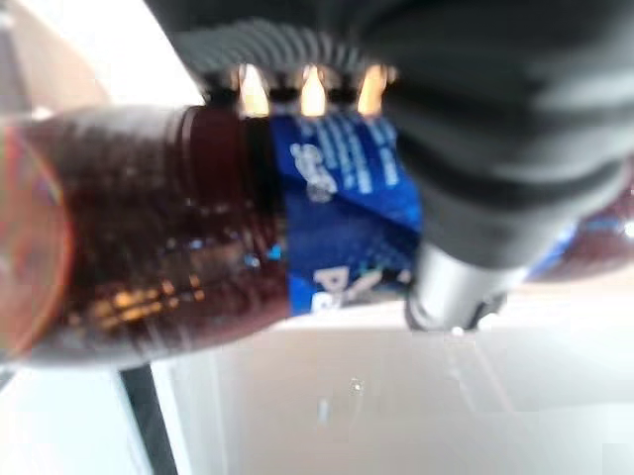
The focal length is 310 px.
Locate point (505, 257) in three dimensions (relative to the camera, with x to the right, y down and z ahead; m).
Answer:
(0.037, 0.001, 0.063)

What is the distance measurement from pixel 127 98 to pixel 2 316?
0.643ft

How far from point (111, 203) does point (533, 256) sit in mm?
93

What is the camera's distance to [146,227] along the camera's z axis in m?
0.072

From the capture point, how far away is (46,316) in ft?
0.231

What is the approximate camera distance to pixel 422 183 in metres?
0.060

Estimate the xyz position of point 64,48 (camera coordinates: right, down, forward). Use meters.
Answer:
(-0.164, -0.131, 0.195)

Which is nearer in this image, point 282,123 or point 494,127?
point 494,127

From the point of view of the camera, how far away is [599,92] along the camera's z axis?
0.132 feet

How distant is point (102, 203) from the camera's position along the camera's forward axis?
7.1cm

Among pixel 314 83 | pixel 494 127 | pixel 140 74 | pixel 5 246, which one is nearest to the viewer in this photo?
pixel 494 127

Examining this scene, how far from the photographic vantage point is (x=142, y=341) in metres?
0.078

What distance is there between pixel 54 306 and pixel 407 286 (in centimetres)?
8.9

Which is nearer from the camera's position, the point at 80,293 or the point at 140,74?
the point at 80,293

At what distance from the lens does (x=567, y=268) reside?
0.115 meters

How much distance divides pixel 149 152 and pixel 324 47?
0.158ft

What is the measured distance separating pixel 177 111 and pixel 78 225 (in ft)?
0.127

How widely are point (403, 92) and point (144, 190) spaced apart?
0.061 meters

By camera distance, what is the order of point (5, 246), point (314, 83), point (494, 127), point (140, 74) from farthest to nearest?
point (140, 74) → point (314, 83) → point (5, 246) → point (494, 127)

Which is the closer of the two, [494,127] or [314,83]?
[494,127]

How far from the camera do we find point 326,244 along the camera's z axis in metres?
0.083

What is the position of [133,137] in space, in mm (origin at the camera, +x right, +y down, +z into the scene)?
(-48, -30, 78)

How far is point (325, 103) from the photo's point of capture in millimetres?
93
